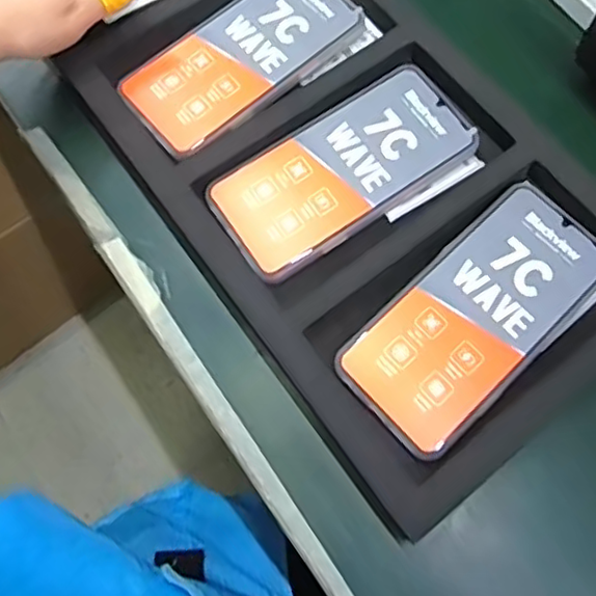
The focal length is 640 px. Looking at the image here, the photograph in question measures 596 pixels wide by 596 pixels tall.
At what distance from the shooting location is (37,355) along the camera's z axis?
44.54 inches

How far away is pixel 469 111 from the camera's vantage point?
402 millimetres

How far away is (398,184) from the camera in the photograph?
391 millimetres

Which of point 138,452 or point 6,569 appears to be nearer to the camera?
point 6,569

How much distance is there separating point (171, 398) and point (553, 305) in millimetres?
826

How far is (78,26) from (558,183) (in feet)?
1.02

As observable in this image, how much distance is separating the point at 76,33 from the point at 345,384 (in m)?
0.27

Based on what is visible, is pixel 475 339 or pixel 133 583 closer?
pixel 133 583

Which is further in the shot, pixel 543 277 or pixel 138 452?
pixel 138 452

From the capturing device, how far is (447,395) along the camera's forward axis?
35.2 cm

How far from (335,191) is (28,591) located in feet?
0.84

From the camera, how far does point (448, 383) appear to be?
1.159ft

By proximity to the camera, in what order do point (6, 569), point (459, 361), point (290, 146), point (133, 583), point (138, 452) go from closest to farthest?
point (6, 569) < point (133, 583) < point (459, 361) < point (290, 146) < point (138, 452)

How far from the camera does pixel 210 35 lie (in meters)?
0.43

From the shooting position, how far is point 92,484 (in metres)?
1.08

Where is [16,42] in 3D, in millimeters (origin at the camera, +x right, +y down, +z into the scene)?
(-167, -152, 381)

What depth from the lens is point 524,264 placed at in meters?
0.37

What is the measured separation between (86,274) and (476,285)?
108.1cm

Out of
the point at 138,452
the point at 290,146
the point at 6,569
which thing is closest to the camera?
the point at 6,569

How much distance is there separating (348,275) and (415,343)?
0.05 m

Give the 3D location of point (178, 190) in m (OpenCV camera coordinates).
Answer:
(-0.074, -0.067, 0.396)

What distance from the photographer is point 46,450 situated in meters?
1.10

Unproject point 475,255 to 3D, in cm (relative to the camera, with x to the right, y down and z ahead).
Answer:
(10.5, -2.5, 37.2)
